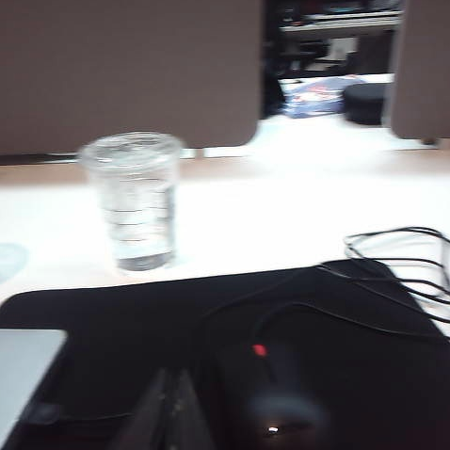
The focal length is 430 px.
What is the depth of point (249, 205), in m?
0.558
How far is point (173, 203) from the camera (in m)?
0.406
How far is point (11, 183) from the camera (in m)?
0.671
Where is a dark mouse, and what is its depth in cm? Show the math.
Pixel: (273, 412)
Endpoints: (225, 405), (308, 393)
Apparent size = sqrt((308 - 225)^2 + (405 - 393)^2) = 84 px
True size ≈ 5.1 cm
Depth = focal length * true size / apparent size = 430 * 5.1 / 84 = 26.1 cm
